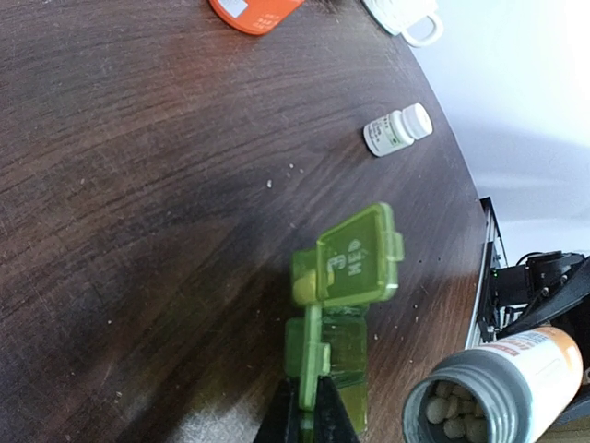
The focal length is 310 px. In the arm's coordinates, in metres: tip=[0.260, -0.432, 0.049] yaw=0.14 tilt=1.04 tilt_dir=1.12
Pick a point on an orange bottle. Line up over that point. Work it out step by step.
Orange bottle: at (254, 17)
Going straight down, the gripper lands at: (241, 380)
Gap right in the picture ≈ -0.029 m (as if seen from straight overhead; perspective puts the point's pixel right of the landing spot)
Gap up in the picture ≈ 0.190 m
Picture right, in the arm's axes = (cos(yaw), sin(yaw)) = (cos(0.14), sin(0.14)) = (0.990, 0.140)
Picture up, in the arm's axes = (-sin(yaw), cos(yaw)) = (-0.140, 0.990)
Move = gap right × picture right + gap up × picture up = -0.029 × (0.990, 0.140) + 0.190 × (-0.140, 0.990) = (-0.055, 0.184) m
Goal = tip + move = (0.260, -0.432) + (-0.055, 0.184) = (0.205, -0.248) m
Length of the move = √((-0.055)² + 0.184²) = 0.192 m
Lined up before moving (within 0.02 m)? 0.192 ≥ 0.02, so no
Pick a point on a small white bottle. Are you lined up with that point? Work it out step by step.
Small white bottle: at (394, 131)
Going straight down, the gripper lands at: (241, 380)
Gap right in the picture ≈ 0.097 m
Gap up in the picture ≈ 0.166 m
Picture right, in the arm's axes = (cos(yaw), sin(yaw)) = (cos(0.14), sin(0.14)) = (0.990, 0.140)
Picture up, in the arm's axes = (-sin(yaw), cos(yaw)) = (-0.140, 0.990)
Move = gap right × picture right + gap up × picture up = 0.097 × (0.990, 0.140) + 0.166 × (-0.140, 0.990) = (0.073, 0.178) m
Goal = tip + move = (0.260, -0.432) + (0.073, 0.178) = (0.333, -0.254) m
Length of the move = √(0.073² + 0.178²) = 0.192 m
Lined up (within 0.02 m)? 0.192 ≥ 0.02, so no
